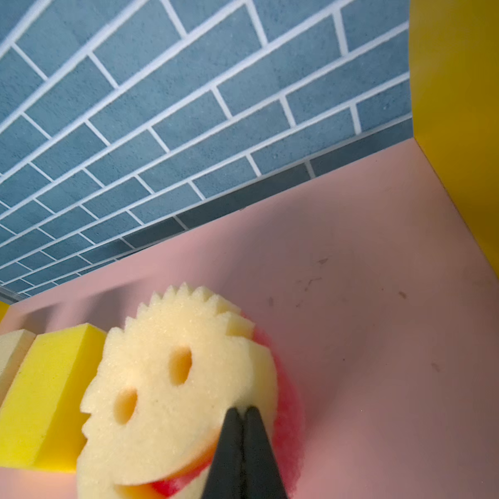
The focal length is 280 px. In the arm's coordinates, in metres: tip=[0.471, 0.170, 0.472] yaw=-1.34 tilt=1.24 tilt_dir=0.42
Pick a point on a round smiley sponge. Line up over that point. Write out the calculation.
Round smiley sponge: pixel (170, 397)
Where the gripper would land: (236, 421)
Error right in the image ≈ -0.025 m
Error up in the image ≈ 0.009 m
Image right, in the arm's axes = (cos(yaw), sin(yaw)) = (cos(-1.34), sin(-1.34)) = (0.229, -0.973)
Image up, in the arm's axes = (-sin(yaw), cos(yaw)) = (0.973, 0.229)
Move = error right × image right + error up × image up = -0.025 × (0.229, -0.973) + 0.009 × (0.973, 0.229) = (0.003, 0.026) m
Target = tip + move = (0.471, 0.170) + (0.003, 0.026) = (0.474, 0.196) m
Length of the move = √(0.003² + 0.026²) = 0.026 m
Lined up already (within 0.02 m)? 0.026 ≥ 0.02, so no
